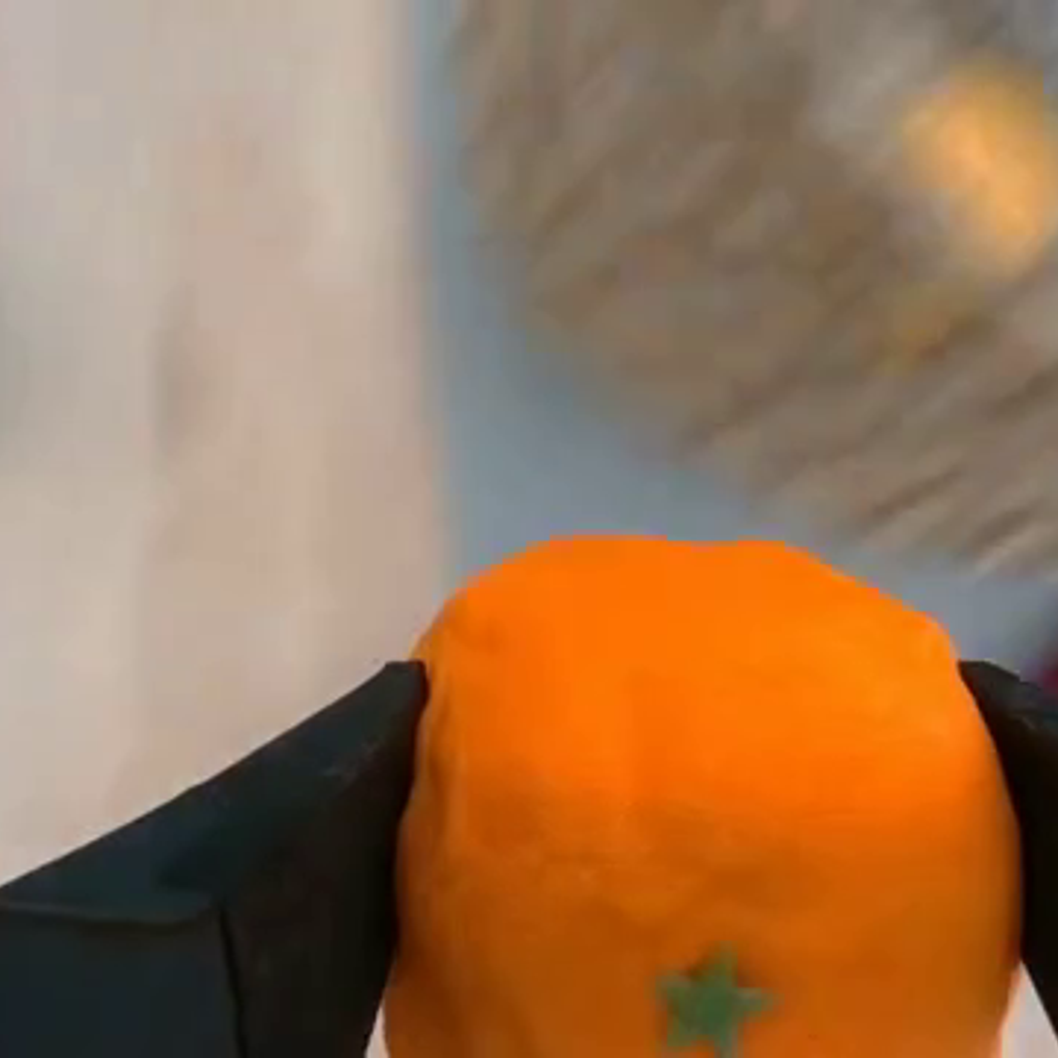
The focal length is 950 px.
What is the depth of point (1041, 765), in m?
0.085
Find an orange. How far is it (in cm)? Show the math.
Location: (709, 839)
Opposite edges: (412, 797), (1006, 797)
Size in the image = 1006 - 412 = 594 px
Real size ≈ 5.6 cm
Distance = focal length × real size / size in the image = 950 × 5.6 / 594 = 9.0 cm
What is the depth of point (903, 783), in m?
0.087
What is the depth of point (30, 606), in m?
0.267
